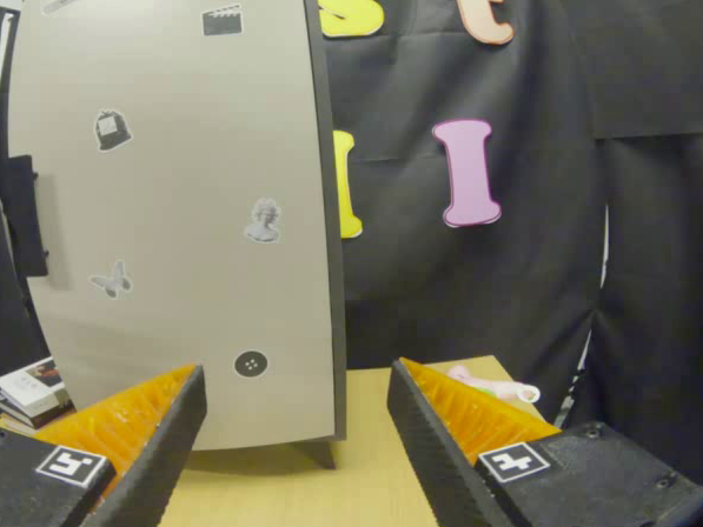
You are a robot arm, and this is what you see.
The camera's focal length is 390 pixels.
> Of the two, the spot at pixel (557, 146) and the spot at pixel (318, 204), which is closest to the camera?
The closer one is the spot at pixel (318, 204).
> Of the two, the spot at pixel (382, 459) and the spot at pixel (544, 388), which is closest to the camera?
The closer one is the spot at pixel (382, 459).
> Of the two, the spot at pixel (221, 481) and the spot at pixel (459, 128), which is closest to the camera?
The closer one is the spot at pixel (221, 481).
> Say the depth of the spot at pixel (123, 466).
2.9 inches, roughly.
